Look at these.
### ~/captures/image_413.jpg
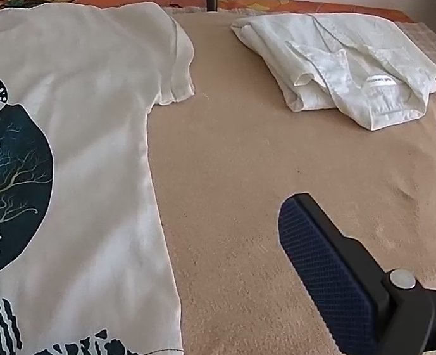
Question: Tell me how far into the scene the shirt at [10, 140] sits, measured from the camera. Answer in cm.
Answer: 32.0 cm.

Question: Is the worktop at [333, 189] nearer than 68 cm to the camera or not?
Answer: Yes.

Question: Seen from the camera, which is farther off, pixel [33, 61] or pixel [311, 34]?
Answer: Pixel [311, 34].

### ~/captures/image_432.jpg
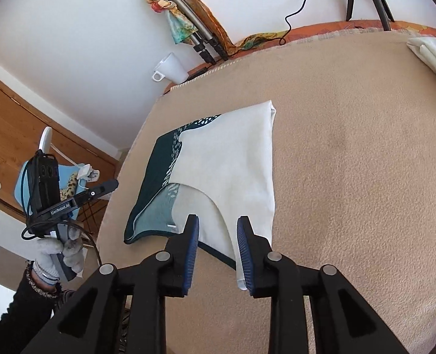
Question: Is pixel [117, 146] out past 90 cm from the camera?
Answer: Yes.

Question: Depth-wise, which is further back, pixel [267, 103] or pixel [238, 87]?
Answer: Pixel [238, 87].

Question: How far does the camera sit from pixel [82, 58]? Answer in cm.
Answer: 52.7 cm.

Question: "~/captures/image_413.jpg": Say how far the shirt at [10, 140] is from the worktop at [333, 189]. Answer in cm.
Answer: 29.6 cm.

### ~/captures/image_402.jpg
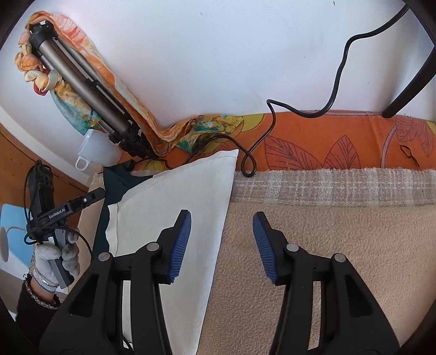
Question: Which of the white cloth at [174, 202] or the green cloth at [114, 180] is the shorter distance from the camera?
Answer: The white cloth.

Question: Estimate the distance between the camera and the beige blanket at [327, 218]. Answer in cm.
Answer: 10.8 cm.

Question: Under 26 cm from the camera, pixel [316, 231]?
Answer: Yes.

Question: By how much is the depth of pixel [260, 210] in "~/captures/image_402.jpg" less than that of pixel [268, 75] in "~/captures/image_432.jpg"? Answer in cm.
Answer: 13.7 cm.

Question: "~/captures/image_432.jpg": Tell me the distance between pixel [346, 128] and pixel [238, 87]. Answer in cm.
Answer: 21.2 cm.

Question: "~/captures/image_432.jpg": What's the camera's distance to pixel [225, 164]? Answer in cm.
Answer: 23.0 cm.

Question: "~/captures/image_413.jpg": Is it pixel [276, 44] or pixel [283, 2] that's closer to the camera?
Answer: Pixel [276, 44].

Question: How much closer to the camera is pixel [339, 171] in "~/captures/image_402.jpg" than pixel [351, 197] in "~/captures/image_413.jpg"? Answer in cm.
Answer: 21.4 cm.

